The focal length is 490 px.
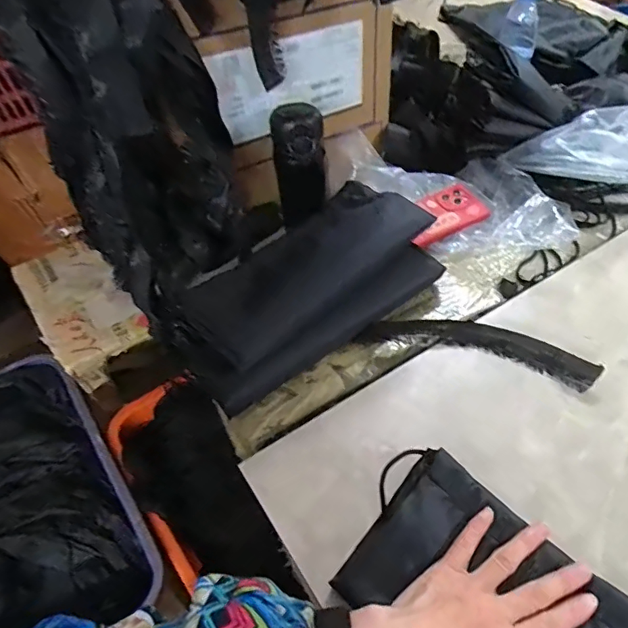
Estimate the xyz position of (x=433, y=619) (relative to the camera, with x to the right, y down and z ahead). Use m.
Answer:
(0.080, 0.203, 0.303)

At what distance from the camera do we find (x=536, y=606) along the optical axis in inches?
12.69

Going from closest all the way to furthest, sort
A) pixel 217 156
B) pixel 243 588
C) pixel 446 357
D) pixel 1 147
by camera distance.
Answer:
pixel 243 588, pixel 446 357, pixel 217 156, pixel 1 147

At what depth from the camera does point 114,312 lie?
0.940m

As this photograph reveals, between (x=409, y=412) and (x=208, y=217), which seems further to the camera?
(x=208, y=217)

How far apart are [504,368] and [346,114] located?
0.394 metres

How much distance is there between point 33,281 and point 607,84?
1.041m

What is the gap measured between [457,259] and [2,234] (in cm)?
109.0

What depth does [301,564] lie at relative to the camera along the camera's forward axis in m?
0.378

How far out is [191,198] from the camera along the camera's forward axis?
0.573 metres

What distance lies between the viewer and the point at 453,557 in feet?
1.154

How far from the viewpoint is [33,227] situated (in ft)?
4.078

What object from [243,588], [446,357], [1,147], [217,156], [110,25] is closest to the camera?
[243,588]

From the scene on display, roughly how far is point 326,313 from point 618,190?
1.604ft

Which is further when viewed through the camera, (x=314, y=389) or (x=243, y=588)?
(x=314, y=389)

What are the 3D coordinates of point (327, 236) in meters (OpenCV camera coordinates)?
(0.020, -0.086, 0.560)

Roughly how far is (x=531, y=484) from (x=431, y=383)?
13.4 centimetres

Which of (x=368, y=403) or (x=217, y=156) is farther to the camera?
(x=217, y=156)

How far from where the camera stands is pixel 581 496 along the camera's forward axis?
389 mm

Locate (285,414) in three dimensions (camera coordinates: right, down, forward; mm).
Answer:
(-25, 101, 487)

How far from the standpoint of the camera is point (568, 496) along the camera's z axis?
0.390 metres

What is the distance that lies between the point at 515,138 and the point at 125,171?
502mm

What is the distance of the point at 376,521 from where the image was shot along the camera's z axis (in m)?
0.390
